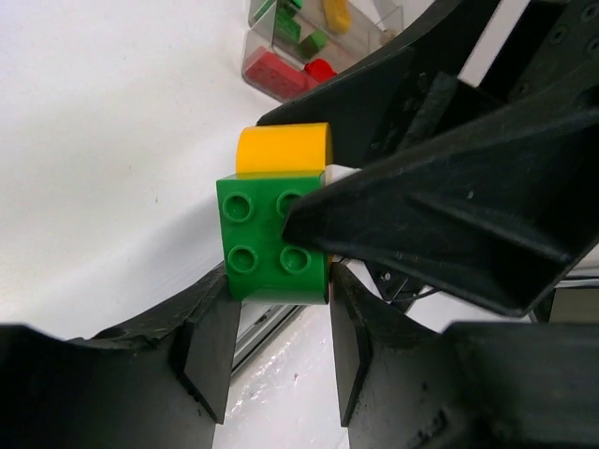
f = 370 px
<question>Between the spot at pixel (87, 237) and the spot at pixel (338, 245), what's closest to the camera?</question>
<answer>The spot at pixel (338, 245)</answer>
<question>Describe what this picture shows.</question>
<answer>Black gripper fingers hold a green and a yellow toy brick above a white surface, with a clear container of colourful bricks nearby.</answer>
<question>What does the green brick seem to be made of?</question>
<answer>Hard plastic</answer>
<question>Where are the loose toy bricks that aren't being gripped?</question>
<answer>They are in a clear container on the white surface.</answer>
